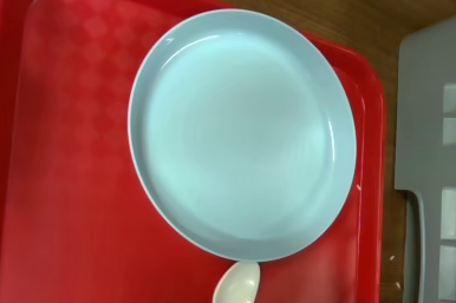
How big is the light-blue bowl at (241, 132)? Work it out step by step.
Real size: about 18.3 cm
Edges: (201, 14), (282, 256)
Size in the image = sqrt((282 - 201)^2 + (256 - 14)^2) = 255 px
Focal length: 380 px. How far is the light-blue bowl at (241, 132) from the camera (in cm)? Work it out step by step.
Distance = focal length * real size / size in the image = 380 * 18.3 / 255 = 27.3 cm
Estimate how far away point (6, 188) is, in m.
0.219
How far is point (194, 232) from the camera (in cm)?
26.5
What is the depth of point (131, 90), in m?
0.239
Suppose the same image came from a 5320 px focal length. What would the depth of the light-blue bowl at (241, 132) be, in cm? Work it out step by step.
Distance = focal length * real size / size in the image = 5320 * 18.3 / 255 = 381.8 cm
